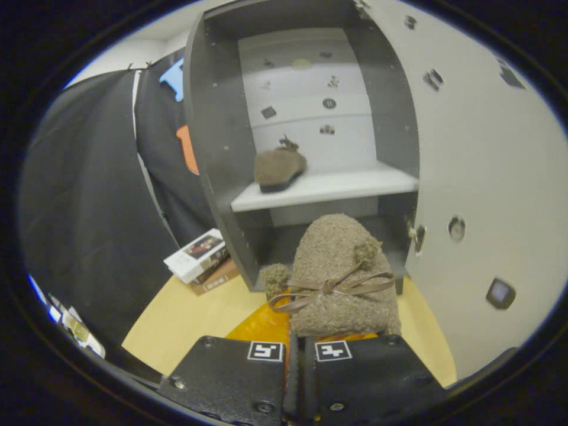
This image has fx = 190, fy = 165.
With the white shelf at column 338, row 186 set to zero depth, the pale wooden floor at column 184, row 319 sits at 4.4 inches.
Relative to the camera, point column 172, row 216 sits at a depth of 36.2 inches.
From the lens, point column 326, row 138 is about 18.8 inches away.
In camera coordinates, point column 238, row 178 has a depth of 15.4 inches.
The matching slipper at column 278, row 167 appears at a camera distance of 13.2 inches.
